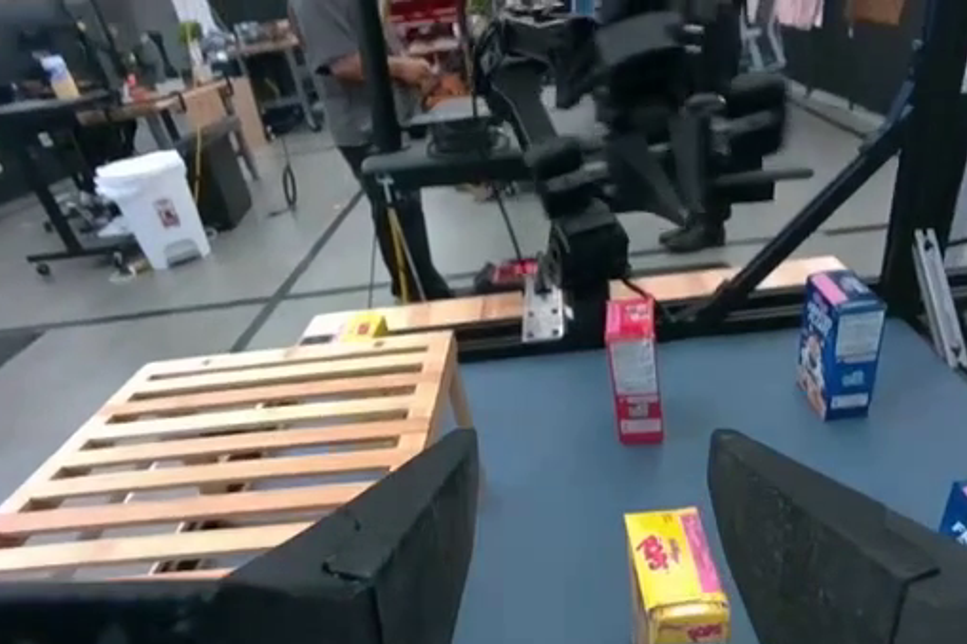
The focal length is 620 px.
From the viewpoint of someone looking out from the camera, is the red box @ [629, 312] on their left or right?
right
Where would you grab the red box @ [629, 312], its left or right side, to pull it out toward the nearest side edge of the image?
right
